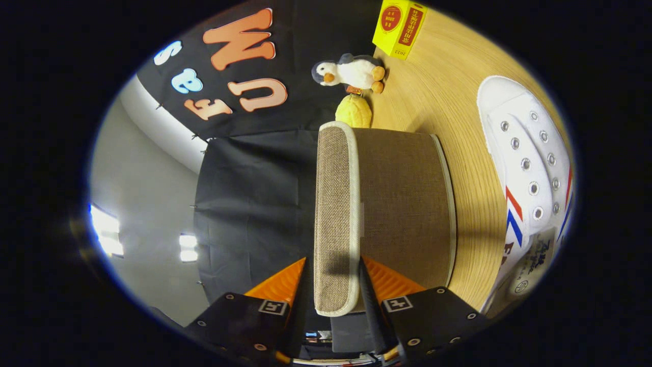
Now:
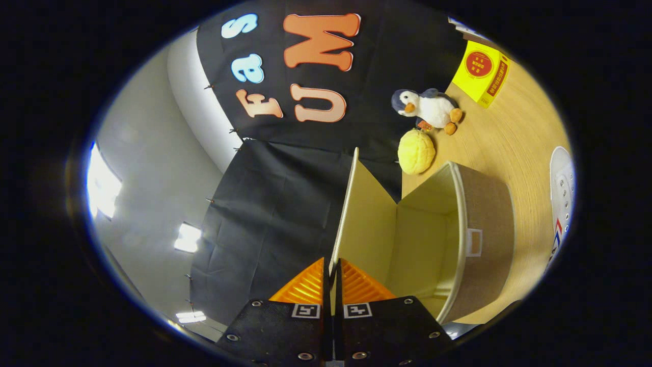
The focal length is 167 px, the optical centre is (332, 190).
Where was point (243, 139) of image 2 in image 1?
[207, 141]
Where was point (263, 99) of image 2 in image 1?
[209, 102]
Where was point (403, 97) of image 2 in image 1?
[320, 69]
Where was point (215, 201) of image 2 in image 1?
[198, 205]
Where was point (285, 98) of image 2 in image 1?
[228, 96]
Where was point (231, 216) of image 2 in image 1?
[215, 216]
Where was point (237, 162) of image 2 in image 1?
[207, 163]
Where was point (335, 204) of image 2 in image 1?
[303, 180]
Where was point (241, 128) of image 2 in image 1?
[201, 131]
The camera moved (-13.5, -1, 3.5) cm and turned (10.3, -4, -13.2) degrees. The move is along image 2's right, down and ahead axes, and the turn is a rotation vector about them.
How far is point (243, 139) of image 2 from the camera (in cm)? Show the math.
Match in image 1: (207, 141)
Lens distortion: too large to triangulate
Depth by eye ≈ 124.0 cm
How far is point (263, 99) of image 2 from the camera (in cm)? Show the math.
Match in image 1: (209, 102)
Lens distortion: too large to triangulate
Depth by eye ≈ 77.3 cm
